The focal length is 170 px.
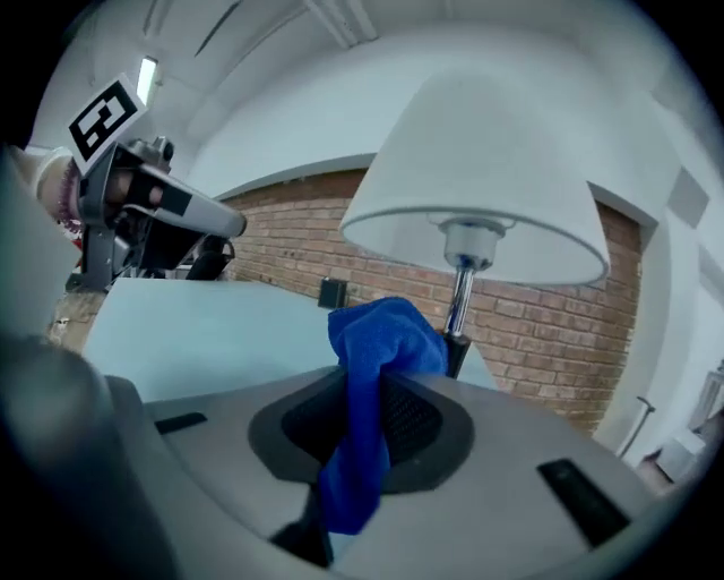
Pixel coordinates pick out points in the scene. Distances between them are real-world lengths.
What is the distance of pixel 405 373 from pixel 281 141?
55.02 inches

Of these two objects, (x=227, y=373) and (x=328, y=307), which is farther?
(x=328, y=307)

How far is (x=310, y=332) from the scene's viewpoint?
17.32 inches

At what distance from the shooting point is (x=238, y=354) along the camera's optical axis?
0.846 ft

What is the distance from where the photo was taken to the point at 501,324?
0.543m

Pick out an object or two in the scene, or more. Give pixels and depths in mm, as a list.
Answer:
- blue cloth [375,374]: 93 mm

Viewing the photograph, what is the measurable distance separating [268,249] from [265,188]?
518mm

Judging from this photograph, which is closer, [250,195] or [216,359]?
[216,359]

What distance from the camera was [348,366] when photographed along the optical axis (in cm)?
9.6

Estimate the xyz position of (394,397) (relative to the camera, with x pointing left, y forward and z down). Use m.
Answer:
(-0.016, 0.083, 0.062)

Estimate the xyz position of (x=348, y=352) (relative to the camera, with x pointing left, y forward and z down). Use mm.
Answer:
(10, 100, 41)

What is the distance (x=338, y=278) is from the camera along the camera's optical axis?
2.684 feet

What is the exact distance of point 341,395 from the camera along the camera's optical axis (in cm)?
8.8

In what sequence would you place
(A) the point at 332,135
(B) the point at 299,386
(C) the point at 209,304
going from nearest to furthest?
(B) the point at 299,386 → (C) the point at 209,304 → (A) the point at 332,135

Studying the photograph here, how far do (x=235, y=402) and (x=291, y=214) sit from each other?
1.111 m

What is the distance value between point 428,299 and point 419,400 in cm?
63.2

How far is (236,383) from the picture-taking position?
189 millimetres

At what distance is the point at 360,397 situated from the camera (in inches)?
3.60
